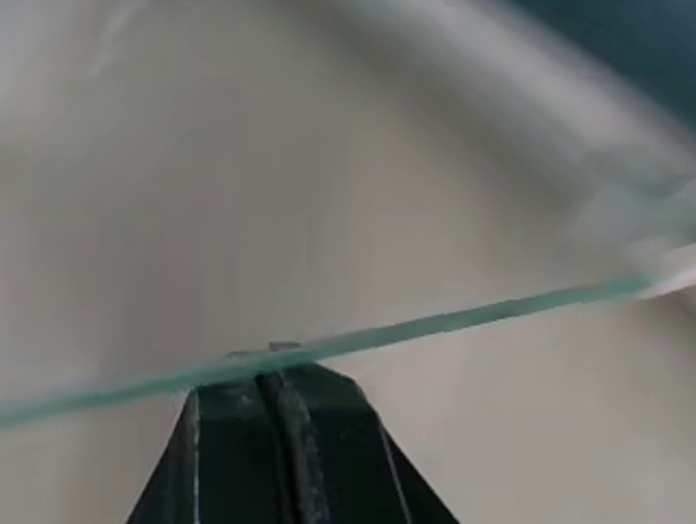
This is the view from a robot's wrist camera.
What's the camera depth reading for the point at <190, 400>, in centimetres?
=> 8.0 centimeters
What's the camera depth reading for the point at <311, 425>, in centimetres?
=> 7.3 centimeters
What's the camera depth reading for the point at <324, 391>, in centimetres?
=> 8.0 centimeters
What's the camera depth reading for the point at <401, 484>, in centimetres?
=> 7.0 centimeters
